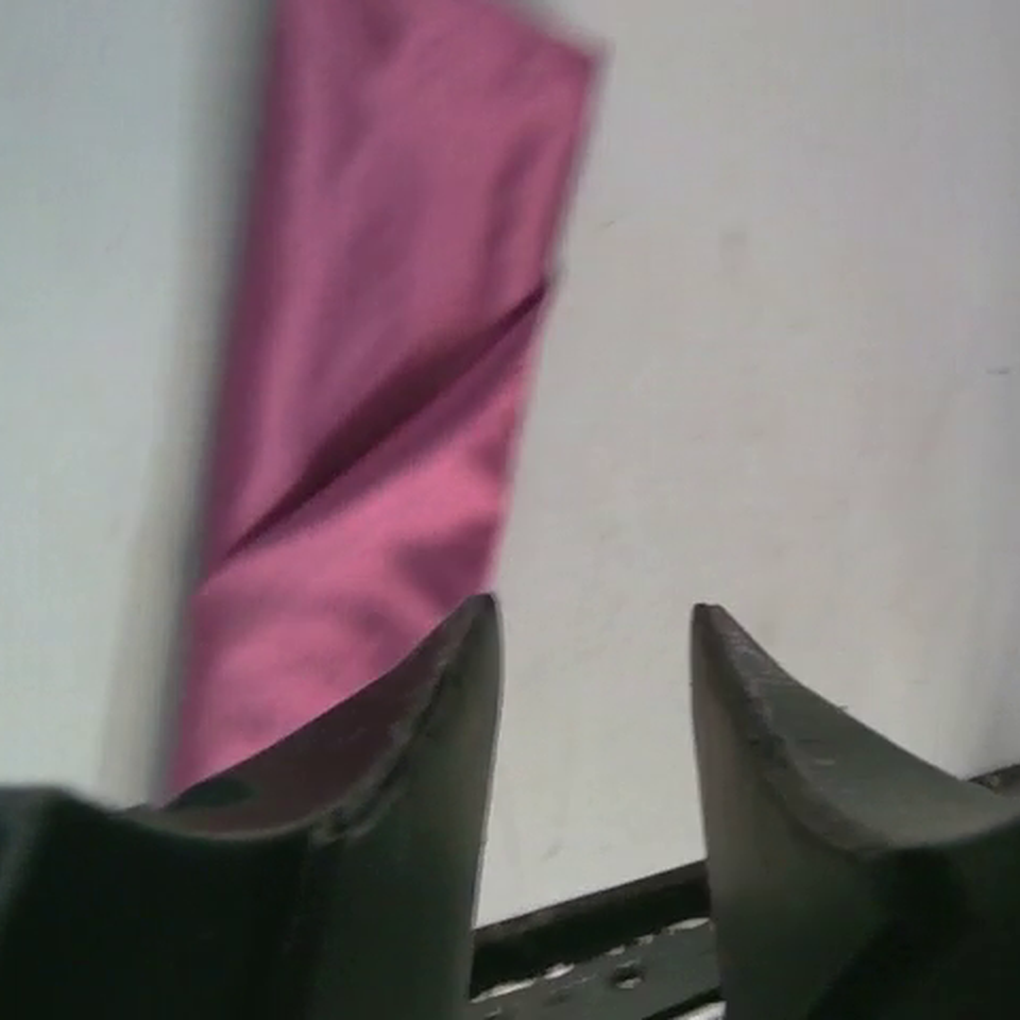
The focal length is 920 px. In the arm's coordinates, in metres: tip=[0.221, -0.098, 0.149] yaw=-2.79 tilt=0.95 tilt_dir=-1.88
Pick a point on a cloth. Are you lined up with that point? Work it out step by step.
Cloth: pixel (428, 94)
Where the gripper would land, going straight down: (288, 515)
Gap right in the picture ≈ 0.046 m
Gap up in the picture ≈ 0.113 m
Picture right, in the arm's axes = (cos(yaw), sin(yaw)) = (cos(-2.79), sin(-2.79)) = (-0.939, -0.344)
Picture up, in the arm's axes = (-sin(yaw), cos(yaw)) = (0.344, -0.939)
Move = gap right × picture right + gap up × picture up = 0.046 × (-0.939, -0.344) + 0.113 × (0.344, -0.939) = (-0.004, -0.122) m
New position = tip + move = (0.221, -0.098) + (-0.004, -0.122) = (0.217, -0.220) m
Length of the move = √((-0.004)² + (-0.122)²) = 0.122 m
Lined up (within 0.02 m)? 0.122 ≥ 0.02, so no
